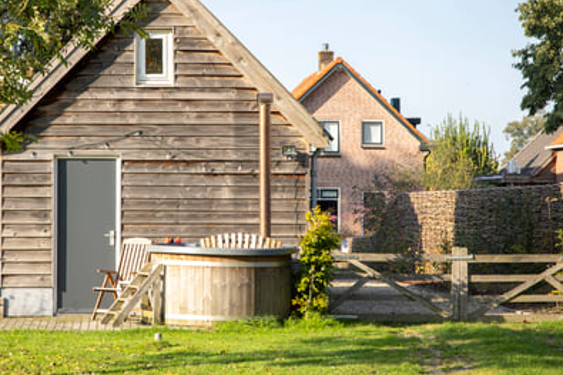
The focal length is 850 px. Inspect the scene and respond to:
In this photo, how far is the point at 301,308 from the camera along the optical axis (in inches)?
557

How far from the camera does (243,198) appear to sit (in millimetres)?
15968

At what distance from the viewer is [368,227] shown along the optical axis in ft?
90.5

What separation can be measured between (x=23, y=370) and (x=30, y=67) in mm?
3531

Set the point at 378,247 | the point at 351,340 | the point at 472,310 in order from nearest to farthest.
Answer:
the point at 351,340, the point at 472,310, the point at 378,247

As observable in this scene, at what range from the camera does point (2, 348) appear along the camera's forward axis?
1153 centimetres

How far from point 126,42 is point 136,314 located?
5143mm

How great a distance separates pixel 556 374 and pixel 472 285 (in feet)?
35.3

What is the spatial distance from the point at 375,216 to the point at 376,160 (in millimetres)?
16728

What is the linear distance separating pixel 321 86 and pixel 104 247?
29001 millimetres

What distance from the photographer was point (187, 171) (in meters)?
15.9

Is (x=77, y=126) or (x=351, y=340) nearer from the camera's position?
(x=351, y=340)

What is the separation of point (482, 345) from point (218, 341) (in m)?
3.68

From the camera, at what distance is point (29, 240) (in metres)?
15.5

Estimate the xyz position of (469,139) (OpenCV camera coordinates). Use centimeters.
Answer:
(1078, -279, 4973)

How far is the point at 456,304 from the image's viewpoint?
14796 mm

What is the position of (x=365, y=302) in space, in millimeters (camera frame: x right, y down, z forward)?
(1673, 2311, 17246)

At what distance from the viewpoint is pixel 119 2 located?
51.2 ft

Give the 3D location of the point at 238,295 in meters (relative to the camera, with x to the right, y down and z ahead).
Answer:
(-0.68, 1.71, 13.46)

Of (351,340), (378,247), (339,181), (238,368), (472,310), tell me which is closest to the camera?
(238,368)

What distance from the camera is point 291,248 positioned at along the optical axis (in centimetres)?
1399

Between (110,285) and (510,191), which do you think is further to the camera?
(510,191)
